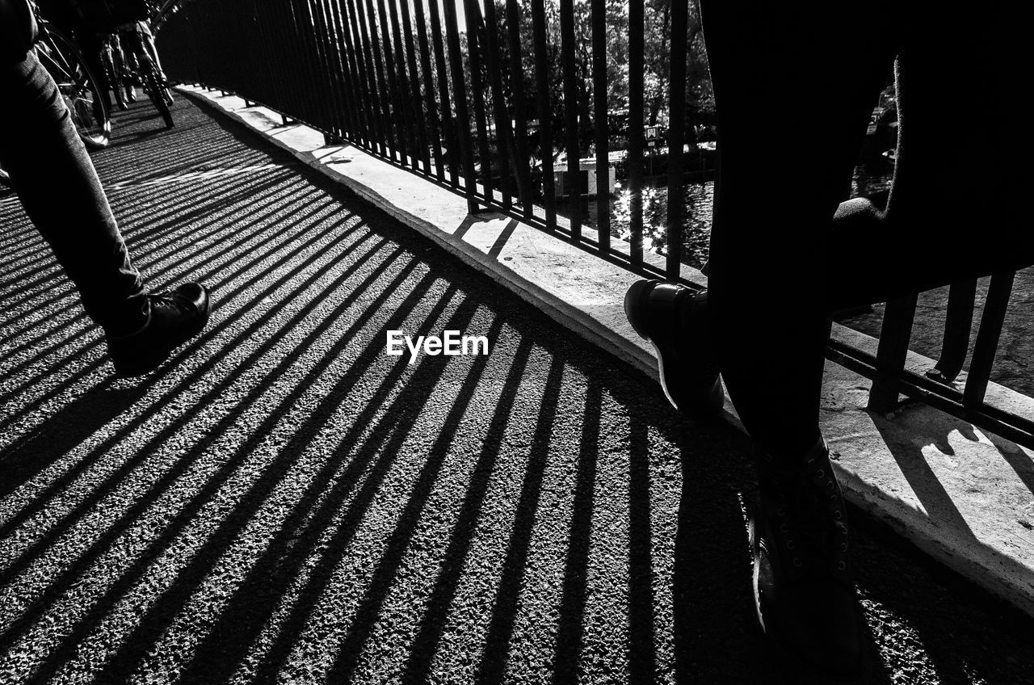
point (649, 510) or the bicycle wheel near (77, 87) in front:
Point (649, 510).
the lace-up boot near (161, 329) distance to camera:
5 feet.
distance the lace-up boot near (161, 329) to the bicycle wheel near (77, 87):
11 feet.
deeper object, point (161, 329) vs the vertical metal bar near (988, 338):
Point (161, 329).
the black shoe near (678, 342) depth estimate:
4 feet.
